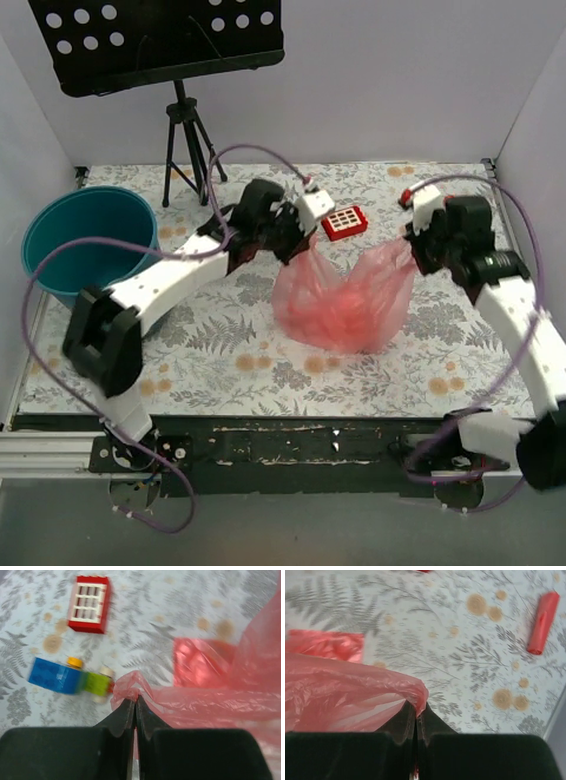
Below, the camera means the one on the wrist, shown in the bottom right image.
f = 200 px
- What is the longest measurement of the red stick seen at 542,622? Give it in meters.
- It measures roughly 0.122m.
